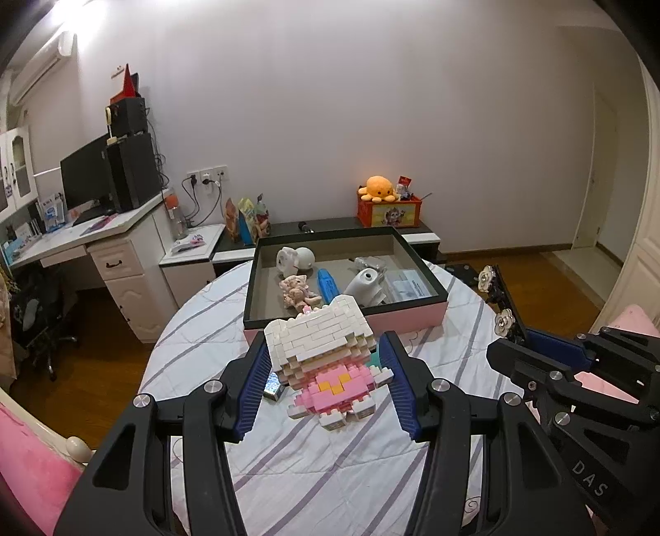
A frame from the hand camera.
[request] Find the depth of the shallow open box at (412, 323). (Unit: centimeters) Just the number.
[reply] 33.8
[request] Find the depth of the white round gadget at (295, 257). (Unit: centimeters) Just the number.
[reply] 44.3
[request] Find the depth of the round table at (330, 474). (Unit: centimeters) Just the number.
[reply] 18.9
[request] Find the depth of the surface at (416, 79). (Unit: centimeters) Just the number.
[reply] 108.4
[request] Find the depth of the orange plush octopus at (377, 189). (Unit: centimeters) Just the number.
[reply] 123.8
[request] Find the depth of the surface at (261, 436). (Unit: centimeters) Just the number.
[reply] 22.5
